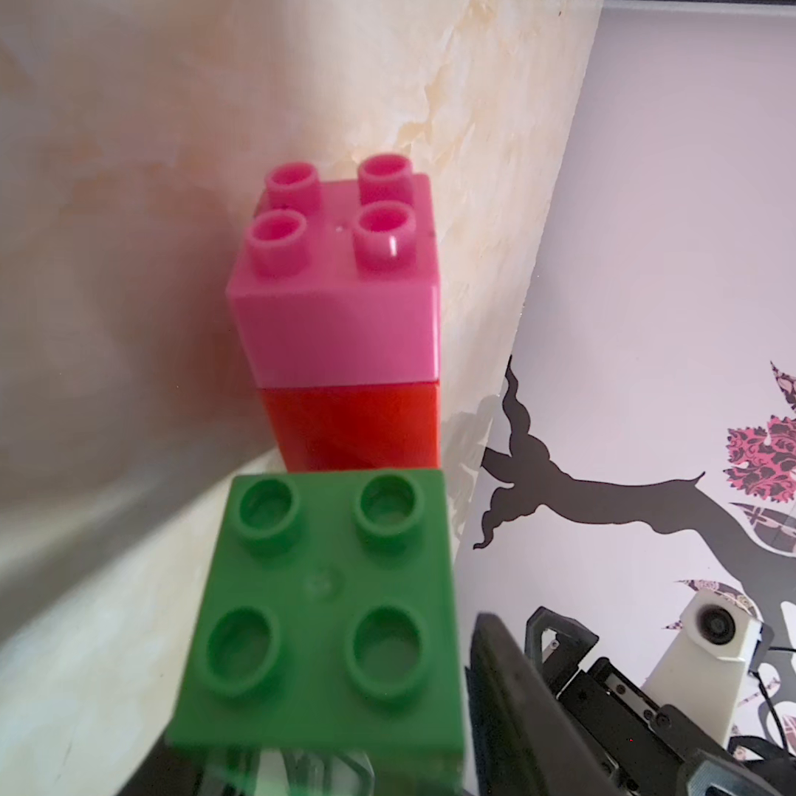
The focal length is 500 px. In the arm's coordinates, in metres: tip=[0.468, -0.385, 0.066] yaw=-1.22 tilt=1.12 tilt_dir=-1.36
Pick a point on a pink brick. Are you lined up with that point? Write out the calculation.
Pink brick: pixel (334, 283)
Spot straight below the gripper: (182, 555)
Offset right in the image ≈ 0.014 m
Offset up in the image ≈ 0.063 m
Image right, in the arm's axes = (cos(yaw), sin(yaw)) = (cos(-1.22), sin(-1.22)) = (0.344, -0.939)
Image up, in the arm's axes = (-sin(yaw), cos(yaw)) = (0.939, 0.344)
Move = offset right · image right + offset up · image up = 0.014 · (0.344, -0.939) + 0.063 · (0.939, 0.344) = (0.064, 0.009) m
Goal = tip + move = (0.468, -0.385) + (0.064, 0.009) = (0.532, -0.376) m
Length of the move = √(0.064² + 0.009²) = 0.065 m
Lined up (within 0.02 m)? 0.065 ≥ 0.02, so no
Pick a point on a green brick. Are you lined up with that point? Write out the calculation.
Green brick: pixel (324, 650)
Spot straight below the gripper: (182, 555)
Offset right in the image ≈ -0.019 m (measured parallel to the ground, though from here the point appears right of the landing spot)
Offset up in the image ≈ 0.033 m (measured parallel to the ground, though from here the point appears below the landing spot)
Image right, in the arm's axes = (cos(yaw), sin(yaw)) = (cos(-1.22), sin(-1.22)) = (0.344, -0.939)
Image up, in the arm's axes = (-sin(yaw), cos(yaw)) = (0.939, 0.344)
Move = offset right · image right + offset up · image up = -0.019 · (0.344, -0.939) + 0.033 · (0.939, 0.344) = (0.024, 0.029) m
Goal = tip + move = (0.468, -0.385) + (0.024, 0.029) = (0.492, -0.356) m
Length of the move = √(0.024² + 0.029²) = 0.038 m
Lined up (within 0.02 m)? 0.038 ≥ 0.02, so no
